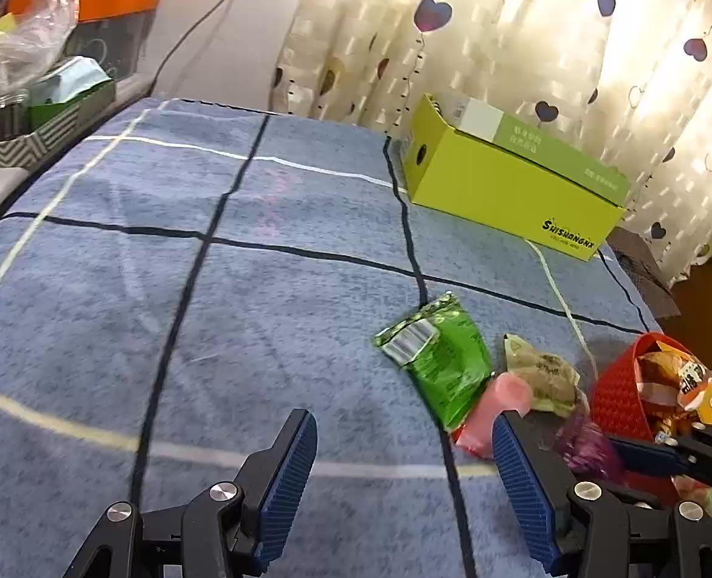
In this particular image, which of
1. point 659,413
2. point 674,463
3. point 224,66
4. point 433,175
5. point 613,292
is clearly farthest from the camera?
point 224,66

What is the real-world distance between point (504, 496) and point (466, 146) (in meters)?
0.314

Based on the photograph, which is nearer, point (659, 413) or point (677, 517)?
point (677, 517)

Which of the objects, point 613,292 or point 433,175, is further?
point 613,292

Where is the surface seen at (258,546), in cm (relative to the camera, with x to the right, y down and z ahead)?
(-2.2, 5.2, 6.3)

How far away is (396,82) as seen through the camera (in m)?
0.586

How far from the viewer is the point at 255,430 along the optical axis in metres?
0.174

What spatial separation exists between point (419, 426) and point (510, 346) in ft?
0.327

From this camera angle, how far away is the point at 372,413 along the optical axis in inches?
7.86

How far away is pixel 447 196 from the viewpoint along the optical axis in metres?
0.389

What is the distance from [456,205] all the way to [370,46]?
1.157 ft

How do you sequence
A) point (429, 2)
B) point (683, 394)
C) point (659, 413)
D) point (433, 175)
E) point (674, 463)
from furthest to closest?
point (429, 2)
point (433, 175)
point (659, 413)
point (683, 394)
point (674, 463)

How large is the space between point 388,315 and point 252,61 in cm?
60.9

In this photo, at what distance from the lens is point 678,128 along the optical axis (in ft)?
1.796

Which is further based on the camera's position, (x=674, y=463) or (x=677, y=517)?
(x=674, y=463)

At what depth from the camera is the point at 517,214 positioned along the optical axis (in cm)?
39.8

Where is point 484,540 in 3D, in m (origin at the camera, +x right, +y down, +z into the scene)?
(0.065, 0.133, 0.156)

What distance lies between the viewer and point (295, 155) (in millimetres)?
394

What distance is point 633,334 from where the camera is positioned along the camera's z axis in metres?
0.348

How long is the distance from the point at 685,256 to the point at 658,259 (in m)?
0.092

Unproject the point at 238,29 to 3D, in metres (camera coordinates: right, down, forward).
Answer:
(-0.235, -0.488, 0.552)

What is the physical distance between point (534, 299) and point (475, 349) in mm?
160

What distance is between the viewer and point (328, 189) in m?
0.357
